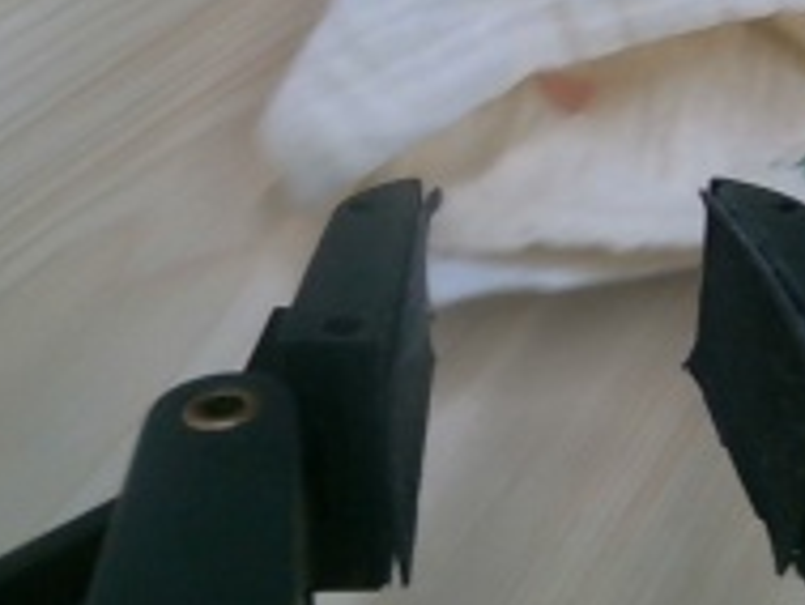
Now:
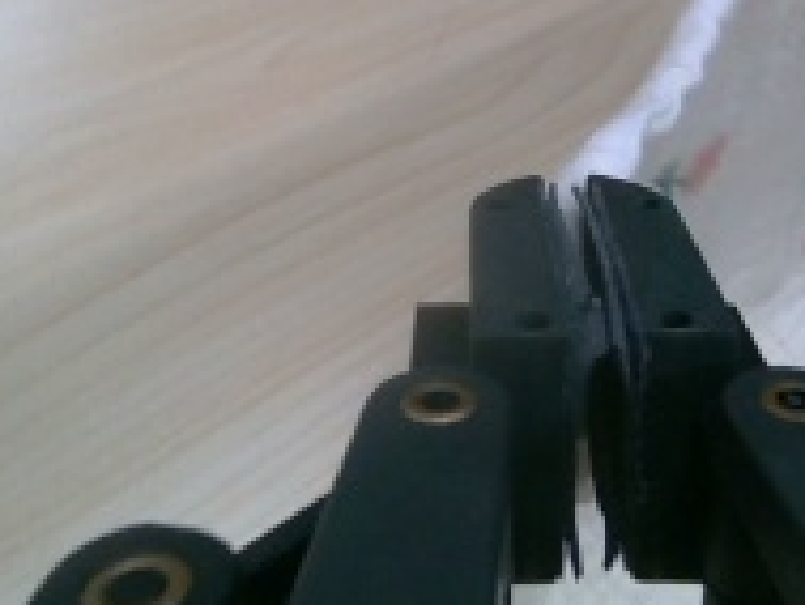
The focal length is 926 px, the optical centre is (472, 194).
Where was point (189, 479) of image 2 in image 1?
out of view
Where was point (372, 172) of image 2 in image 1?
out of view
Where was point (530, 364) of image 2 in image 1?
on the gripper
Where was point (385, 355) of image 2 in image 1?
out of view
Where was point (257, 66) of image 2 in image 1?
out of view
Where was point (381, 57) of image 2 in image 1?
out of view
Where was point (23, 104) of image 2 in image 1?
out of view
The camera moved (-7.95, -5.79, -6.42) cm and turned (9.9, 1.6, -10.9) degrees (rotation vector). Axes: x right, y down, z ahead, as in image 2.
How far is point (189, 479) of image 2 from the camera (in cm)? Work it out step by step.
Same point in image 1: out of view, so can't triangulate
Depth ≈ 21.5 cm
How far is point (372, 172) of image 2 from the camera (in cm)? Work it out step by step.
Same point in image 1: out of view, so can't triangulate
Depth ≈ 30.2 cm
